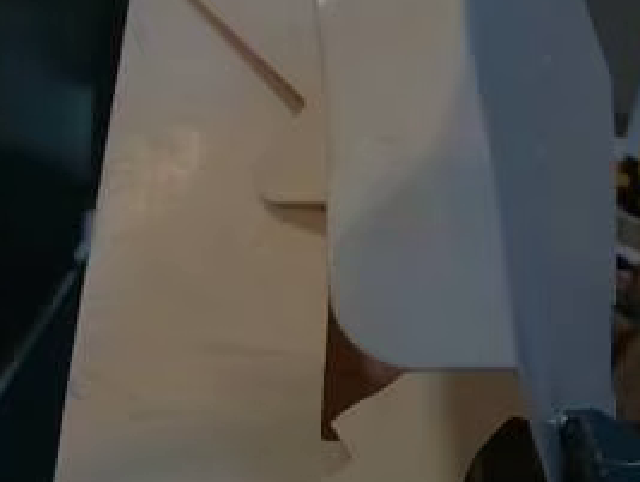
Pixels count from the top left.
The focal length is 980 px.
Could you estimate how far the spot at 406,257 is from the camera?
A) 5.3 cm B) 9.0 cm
B

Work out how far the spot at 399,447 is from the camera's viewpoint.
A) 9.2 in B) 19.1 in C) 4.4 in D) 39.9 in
C

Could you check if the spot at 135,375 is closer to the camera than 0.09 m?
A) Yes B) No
B

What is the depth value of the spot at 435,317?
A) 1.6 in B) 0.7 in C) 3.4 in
C

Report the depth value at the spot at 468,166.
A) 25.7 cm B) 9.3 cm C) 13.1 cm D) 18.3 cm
B

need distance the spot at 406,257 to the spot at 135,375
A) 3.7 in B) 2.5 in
B

